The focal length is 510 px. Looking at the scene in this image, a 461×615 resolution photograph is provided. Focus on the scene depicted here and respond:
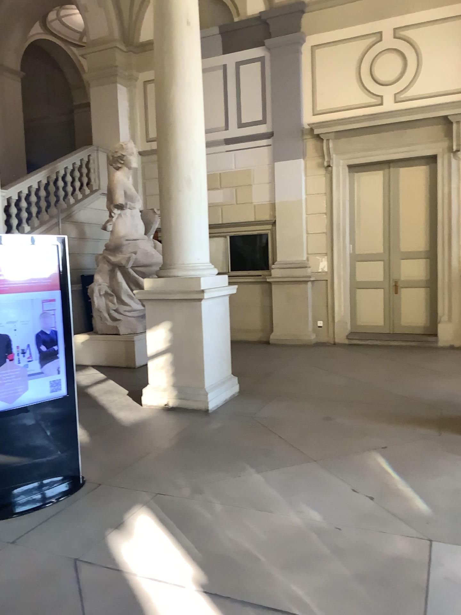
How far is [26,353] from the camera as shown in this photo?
3.54 m

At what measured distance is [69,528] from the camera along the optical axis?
3.06 meters

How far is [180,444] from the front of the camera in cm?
443

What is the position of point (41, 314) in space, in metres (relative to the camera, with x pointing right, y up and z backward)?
(-1.32, -0.10, -3.58)

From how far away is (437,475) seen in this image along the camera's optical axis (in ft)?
11.9

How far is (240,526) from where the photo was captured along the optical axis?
119 inches

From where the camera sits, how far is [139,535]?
2945 millimetres

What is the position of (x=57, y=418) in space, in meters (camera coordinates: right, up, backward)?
(-1.21, -0.83, -3.59)

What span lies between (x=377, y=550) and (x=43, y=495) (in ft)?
6.92

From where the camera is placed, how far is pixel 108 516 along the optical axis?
3186mm

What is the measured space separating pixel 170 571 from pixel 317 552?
0.78m

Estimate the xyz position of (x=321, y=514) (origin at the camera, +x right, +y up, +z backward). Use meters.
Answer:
(0.57, -1.31, -3.12)

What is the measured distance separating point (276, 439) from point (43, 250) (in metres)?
2.51

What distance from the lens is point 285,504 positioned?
326 cm

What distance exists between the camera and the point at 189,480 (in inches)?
145
